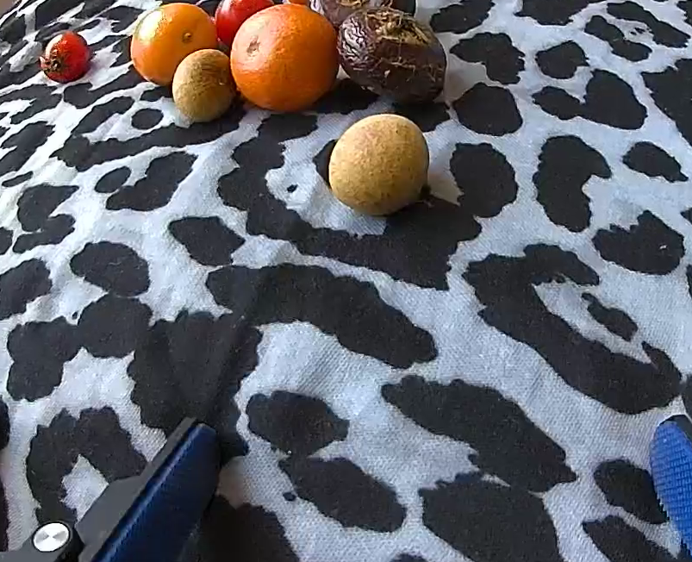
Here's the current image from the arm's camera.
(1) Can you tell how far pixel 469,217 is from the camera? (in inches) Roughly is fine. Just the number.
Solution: 6
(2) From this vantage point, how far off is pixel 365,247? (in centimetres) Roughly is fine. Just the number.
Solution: 14
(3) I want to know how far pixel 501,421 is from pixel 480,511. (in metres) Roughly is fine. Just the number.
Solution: 0.02
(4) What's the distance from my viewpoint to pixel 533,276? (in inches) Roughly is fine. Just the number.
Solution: 5
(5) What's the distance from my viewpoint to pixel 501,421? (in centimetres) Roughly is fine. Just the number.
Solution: 11
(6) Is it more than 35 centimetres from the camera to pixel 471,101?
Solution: no
